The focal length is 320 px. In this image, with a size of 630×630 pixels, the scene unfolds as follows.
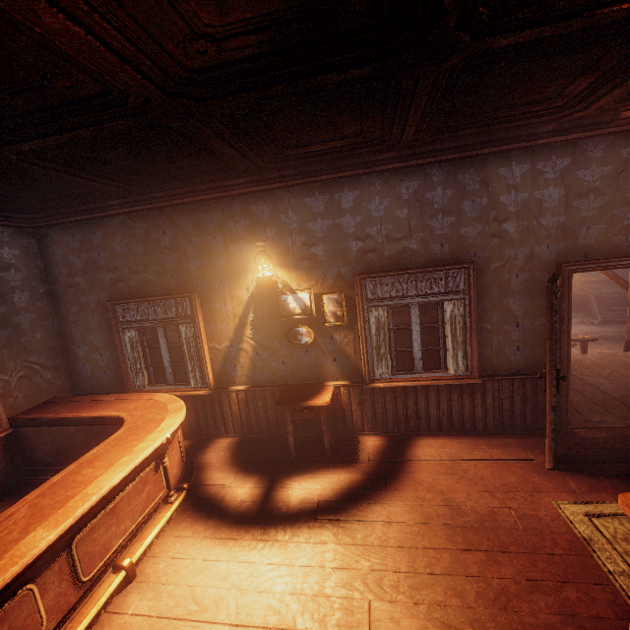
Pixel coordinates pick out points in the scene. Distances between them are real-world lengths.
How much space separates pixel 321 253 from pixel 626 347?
25.9 feet

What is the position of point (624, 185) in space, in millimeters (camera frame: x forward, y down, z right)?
(3756, -1543, 3691)

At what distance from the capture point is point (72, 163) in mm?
3203

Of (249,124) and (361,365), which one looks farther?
(361,365)

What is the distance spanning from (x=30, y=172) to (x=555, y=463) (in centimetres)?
671

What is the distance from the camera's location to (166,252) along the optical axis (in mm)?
4867

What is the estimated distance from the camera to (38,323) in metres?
5.12

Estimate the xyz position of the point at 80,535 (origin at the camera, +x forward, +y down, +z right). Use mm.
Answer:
(2553, 1791, -1903)

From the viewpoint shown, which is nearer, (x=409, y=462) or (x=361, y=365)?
(x=409, y=462)

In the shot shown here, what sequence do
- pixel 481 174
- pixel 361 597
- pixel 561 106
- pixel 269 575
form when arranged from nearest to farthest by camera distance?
pixel 361 597
pixel 269 575
pixel 561 106
pixel 481 174

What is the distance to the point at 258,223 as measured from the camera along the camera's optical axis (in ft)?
14.9

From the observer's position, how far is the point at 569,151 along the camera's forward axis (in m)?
3.78

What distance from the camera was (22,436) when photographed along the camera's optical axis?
4602mm

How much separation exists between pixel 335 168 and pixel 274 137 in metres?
1.28

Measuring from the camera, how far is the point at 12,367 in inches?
185

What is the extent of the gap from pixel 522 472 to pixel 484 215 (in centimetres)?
316

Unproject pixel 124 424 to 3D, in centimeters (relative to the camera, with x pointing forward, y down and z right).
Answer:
(391, 136, -236)

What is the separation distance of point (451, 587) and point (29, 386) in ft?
20.1

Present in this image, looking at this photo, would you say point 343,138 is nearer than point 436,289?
Yes

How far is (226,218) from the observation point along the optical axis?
4613 mm

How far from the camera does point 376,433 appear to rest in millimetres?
4805

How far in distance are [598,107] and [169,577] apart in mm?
6359

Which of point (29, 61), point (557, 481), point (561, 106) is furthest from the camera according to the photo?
point (557, 481)
